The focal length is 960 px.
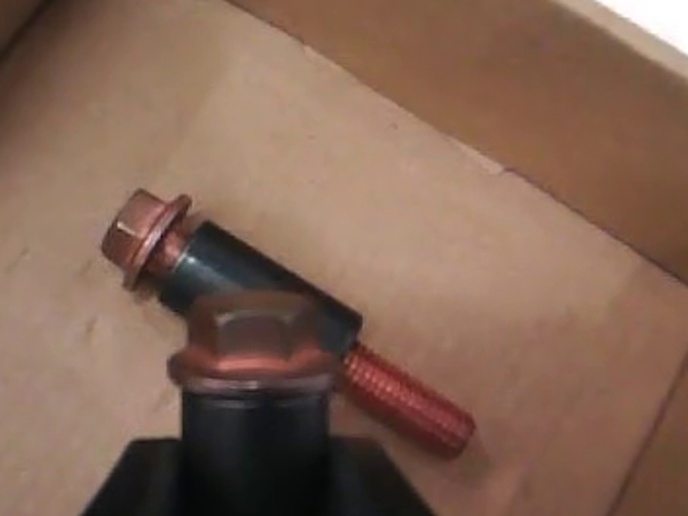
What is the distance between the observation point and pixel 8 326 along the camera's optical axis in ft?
0.601

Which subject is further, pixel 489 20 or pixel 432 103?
pixel 432 103

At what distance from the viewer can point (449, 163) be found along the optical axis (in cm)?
21.4

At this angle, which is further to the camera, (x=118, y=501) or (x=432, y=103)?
(x=432, y=103)

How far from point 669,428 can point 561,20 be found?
84mm

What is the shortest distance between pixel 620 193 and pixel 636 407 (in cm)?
4.4

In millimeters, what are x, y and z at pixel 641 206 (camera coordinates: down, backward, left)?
(-10, -205, -60)

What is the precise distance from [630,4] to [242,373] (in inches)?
6.59

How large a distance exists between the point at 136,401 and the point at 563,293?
92mm

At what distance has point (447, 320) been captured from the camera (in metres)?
0.204

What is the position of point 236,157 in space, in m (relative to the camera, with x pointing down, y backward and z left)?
(-0.021, -0.203, 0.023)

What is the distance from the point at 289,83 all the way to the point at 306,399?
11.7 cm

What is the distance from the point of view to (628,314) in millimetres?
213

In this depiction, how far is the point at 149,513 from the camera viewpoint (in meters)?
0.094

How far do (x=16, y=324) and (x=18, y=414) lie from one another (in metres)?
0.017

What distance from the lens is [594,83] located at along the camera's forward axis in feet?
0.602

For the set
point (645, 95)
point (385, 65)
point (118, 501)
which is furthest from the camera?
point (385, 65)

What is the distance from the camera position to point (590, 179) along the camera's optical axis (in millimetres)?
206

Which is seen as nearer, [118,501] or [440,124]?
[118,501]

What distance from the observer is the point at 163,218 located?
0.593 ft

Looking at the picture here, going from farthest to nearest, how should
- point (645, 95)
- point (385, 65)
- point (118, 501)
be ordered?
point (385, 65) > point (645, 95) > point (118, 501)

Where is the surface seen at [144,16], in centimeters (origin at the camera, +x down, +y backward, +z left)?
(-5.2, -20.6, 4.3)

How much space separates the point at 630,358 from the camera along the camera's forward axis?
8.28 inches
